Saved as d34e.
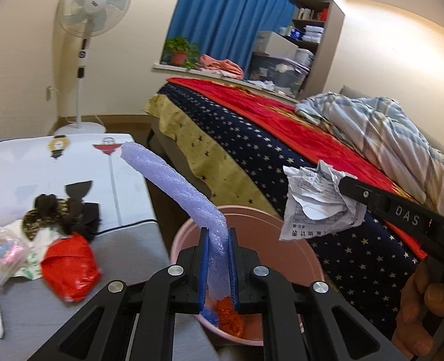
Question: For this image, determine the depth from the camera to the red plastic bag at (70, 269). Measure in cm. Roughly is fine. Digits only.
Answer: 14

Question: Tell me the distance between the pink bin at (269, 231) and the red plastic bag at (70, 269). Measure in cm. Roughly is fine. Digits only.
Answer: 34

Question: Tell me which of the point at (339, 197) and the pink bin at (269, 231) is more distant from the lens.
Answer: pink bin at (269, 231)

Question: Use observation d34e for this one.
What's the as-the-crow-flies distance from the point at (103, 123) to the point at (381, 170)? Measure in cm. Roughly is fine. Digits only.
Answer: 170

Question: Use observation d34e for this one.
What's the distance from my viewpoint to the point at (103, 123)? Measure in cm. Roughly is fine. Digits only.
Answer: 125

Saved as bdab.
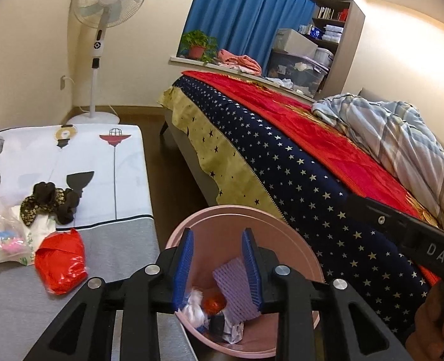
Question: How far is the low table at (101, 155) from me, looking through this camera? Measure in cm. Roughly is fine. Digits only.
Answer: 34

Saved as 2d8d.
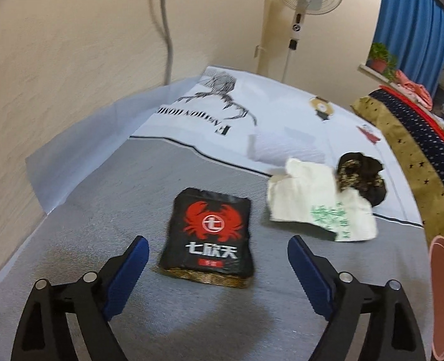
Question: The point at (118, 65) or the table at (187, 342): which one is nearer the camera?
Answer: table at (187, 342)

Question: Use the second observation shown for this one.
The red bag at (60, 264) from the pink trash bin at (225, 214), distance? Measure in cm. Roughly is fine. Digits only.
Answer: 26

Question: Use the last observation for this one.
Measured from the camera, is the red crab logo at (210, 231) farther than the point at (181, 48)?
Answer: no

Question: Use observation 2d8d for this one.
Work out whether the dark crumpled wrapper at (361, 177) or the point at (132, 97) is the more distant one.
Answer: point at (132, 97)

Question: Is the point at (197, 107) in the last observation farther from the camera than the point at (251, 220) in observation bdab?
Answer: no

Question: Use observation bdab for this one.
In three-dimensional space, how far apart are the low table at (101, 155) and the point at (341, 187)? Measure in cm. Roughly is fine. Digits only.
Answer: 44

